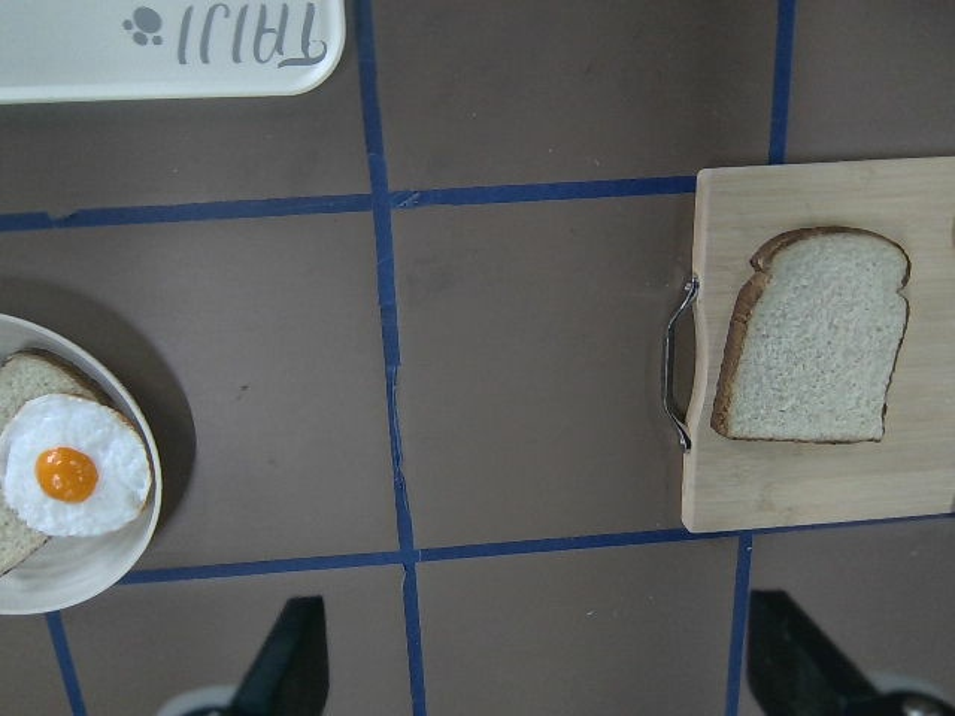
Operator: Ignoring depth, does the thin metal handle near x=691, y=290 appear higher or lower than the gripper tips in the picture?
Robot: higher
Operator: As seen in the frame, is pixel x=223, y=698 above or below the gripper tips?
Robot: below
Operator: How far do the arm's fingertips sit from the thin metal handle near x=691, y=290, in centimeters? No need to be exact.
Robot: 31 centimeters
